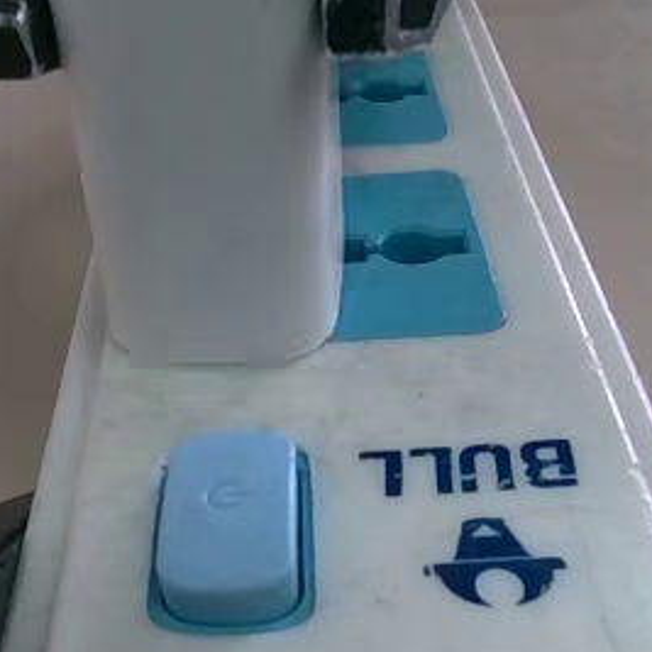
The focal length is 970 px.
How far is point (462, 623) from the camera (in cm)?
7.1
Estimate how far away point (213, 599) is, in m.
0.071
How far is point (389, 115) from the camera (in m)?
0.129
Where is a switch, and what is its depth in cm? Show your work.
Position in the image: (228, 543)
Edges: (157, 529), (299, 529)
Apparent size = 299 - 157 = 142 px
Actual size ≈ 1.1 cm
Distance = focal length * actual size / apparent size = 970 * 1.1 / 142 = 7.5 cm
